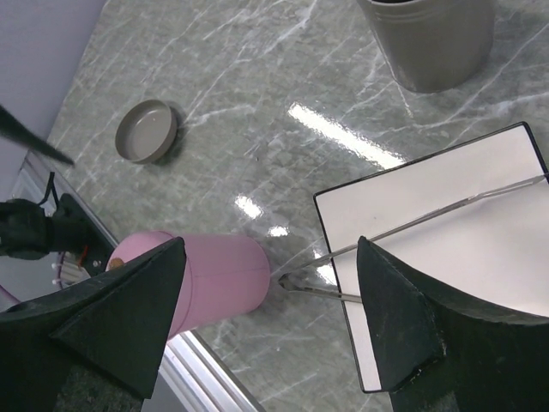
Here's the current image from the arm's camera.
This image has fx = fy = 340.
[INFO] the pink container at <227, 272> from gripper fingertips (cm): 21.9
